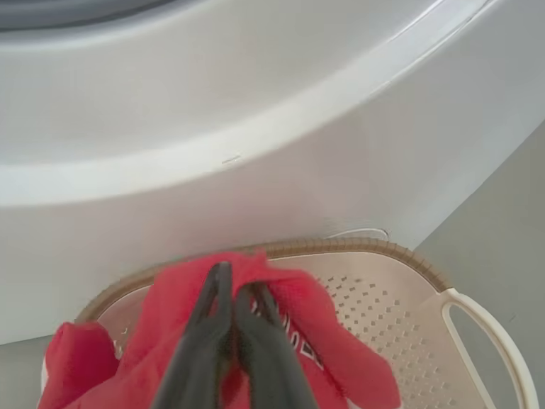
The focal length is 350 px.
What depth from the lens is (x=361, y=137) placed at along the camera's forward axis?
229 millimetres

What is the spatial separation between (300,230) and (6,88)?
237 millimetres

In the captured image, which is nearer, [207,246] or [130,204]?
[130,204]

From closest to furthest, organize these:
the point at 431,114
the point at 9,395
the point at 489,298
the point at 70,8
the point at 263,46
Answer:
the point at 70,8 < the point at 263,46 < the point at 431,114 < the point at 9,395 < the point at 489,298

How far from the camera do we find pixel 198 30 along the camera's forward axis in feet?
0.519

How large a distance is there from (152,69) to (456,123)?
20.3 cm

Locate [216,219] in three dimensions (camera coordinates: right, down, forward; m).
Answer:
(-0.041, 0.011, 0.256)

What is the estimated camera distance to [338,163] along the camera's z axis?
0.805 feet

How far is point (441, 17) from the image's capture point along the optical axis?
0.561 ft

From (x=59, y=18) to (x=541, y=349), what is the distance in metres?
0.584

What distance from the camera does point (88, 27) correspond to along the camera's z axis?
14.1cm

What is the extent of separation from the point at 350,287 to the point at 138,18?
0.913 ft

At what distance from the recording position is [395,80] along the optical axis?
196 millimetres

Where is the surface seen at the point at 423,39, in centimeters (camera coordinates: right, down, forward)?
(7.2, -7.9, 17.8)

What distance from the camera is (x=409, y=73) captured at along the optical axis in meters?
0.195

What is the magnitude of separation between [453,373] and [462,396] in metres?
0.017

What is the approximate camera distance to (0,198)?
173mm

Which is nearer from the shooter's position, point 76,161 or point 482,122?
point 76,161

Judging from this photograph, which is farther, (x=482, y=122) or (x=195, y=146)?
(x=482, y=122)

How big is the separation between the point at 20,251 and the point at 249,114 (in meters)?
0.178

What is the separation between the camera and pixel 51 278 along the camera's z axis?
254 mm

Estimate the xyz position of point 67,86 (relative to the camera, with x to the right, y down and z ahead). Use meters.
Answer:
(-0.095, -0.056, 0.155)

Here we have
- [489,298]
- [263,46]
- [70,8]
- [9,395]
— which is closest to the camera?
[70,8]
